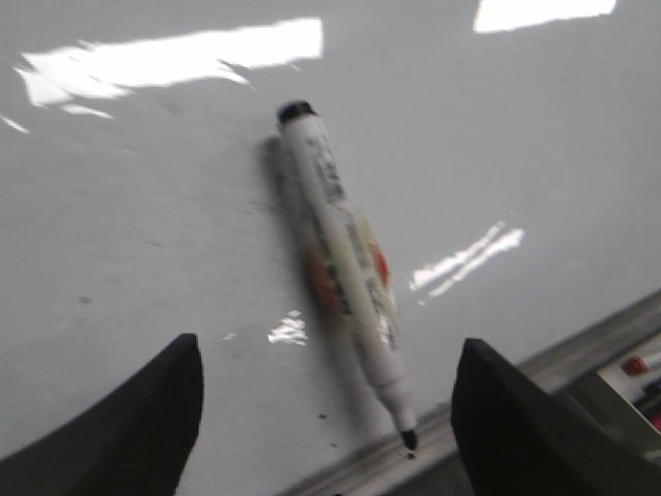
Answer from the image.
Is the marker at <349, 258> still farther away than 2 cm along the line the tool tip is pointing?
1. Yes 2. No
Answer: 1
